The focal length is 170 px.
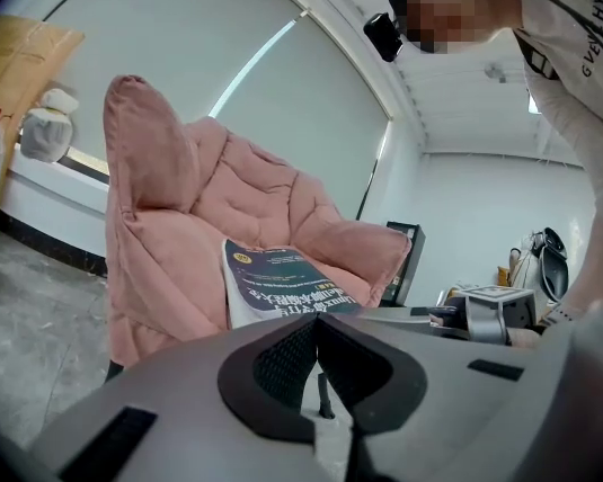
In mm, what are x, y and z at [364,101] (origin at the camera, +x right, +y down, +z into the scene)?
(710, -1628, 1549)

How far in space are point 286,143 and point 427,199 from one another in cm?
238.9

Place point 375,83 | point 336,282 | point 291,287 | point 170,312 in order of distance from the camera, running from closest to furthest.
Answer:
point 170,312, point 291,287, point 336,282, point 375,83

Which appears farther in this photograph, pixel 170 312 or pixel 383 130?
pixel 383 130

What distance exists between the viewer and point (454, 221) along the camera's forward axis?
6.279 feet

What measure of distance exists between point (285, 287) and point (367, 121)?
87.03 inches

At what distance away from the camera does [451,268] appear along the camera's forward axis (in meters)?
1.826

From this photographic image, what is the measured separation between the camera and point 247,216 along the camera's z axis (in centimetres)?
58.5

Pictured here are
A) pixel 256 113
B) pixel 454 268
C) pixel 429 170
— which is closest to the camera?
pixel 256 113

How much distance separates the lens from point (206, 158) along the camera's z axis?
488 millimetres

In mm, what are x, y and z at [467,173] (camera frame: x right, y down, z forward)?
(2577, -1037, 1849)

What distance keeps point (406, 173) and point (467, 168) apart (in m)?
1.159

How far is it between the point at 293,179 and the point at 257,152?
210 millimetres

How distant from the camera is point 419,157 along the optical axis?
2347 millimetres

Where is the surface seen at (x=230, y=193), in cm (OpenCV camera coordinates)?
(-25.1, -16.6, 56.8)

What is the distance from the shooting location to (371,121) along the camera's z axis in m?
1.691

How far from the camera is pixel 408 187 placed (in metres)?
2.214

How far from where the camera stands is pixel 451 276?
1.802 metres

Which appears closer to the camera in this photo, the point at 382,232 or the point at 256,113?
the point at 382,232

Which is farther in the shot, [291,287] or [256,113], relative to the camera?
[256,113]

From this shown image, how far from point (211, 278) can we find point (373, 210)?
1.948 metres

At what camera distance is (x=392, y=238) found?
1.159ft

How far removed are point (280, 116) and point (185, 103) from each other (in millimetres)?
641
